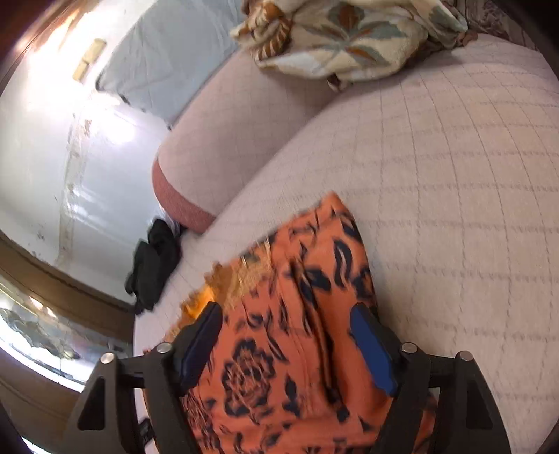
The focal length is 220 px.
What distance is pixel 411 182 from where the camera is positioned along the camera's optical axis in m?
0.168

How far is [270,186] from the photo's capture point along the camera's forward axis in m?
0.339

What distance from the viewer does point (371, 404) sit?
3.57 inches

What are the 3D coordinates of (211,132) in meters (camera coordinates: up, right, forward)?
(0.211, -0.136, 0.348)

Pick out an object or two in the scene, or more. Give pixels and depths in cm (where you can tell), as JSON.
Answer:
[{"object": "black garment", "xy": [153, 262], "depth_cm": 46.0}, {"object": "orange floral garment", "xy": [290, 349], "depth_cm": 15.4}, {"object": "wall", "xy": [52, 115]}, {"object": "cloth", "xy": [300, 314], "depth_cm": 15.8}]

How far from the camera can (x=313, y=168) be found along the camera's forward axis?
0.921 ft

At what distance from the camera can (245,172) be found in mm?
398

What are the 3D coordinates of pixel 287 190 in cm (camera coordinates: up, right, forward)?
(7.8, 0.5, 30.2)

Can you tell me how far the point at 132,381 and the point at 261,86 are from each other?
0.407 metres

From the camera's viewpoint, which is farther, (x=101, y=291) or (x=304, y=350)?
(x=101, y=291)

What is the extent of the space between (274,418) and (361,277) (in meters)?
0.134

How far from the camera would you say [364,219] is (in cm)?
19.3

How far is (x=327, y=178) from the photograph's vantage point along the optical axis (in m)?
0.253

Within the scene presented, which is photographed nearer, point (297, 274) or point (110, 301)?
point (297, 274)

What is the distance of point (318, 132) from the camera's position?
1.021 feet

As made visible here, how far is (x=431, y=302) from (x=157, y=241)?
560 millimetres

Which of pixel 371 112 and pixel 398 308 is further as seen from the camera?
pixel 371 112

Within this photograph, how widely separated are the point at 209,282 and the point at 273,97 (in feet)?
1.091
